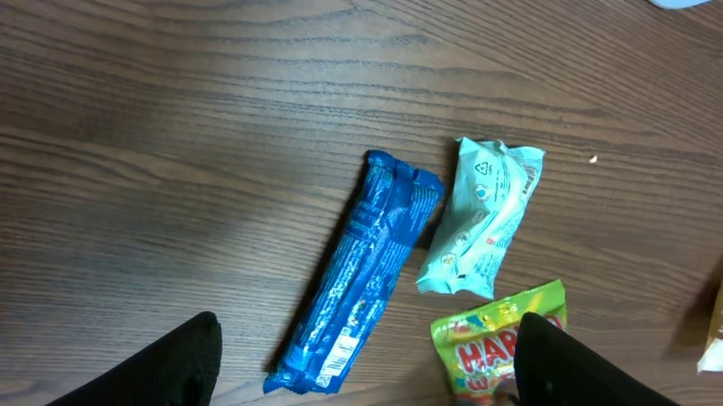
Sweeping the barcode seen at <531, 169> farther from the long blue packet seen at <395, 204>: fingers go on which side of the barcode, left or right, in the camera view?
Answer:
left
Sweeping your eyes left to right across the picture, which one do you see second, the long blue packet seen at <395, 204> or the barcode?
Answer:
the barcode
